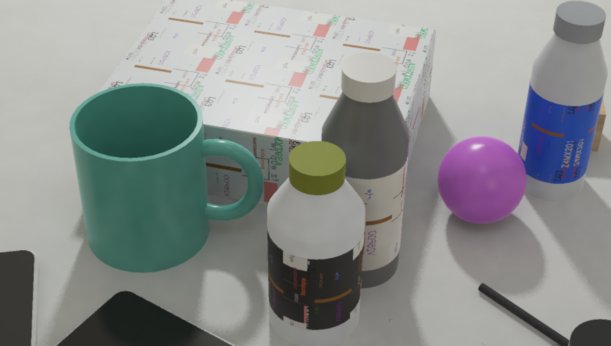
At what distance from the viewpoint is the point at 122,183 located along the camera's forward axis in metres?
0.615

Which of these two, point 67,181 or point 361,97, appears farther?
point 67,181

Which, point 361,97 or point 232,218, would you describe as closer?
point 361,97

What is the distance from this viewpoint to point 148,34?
0.766m

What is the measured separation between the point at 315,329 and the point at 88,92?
1.010 feet

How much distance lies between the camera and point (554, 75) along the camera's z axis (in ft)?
2.172

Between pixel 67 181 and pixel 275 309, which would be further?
pixel 67 181

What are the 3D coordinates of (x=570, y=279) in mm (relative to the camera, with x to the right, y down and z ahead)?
(164, 66, 659)

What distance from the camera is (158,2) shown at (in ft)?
3.012

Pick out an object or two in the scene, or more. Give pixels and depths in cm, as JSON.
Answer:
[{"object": "mug", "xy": [151, 191], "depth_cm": 62.1}]

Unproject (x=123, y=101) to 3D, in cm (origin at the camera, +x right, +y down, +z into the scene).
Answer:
(-11.4, -4.5, 66.8)

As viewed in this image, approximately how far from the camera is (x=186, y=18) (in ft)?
2.570

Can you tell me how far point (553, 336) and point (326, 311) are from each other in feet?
0.441

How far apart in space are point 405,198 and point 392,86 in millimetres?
155

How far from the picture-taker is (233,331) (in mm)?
623

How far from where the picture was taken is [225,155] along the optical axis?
25.07 inches

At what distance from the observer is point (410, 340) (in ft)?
2.028

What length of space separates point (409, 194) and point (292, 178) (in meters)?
0.179
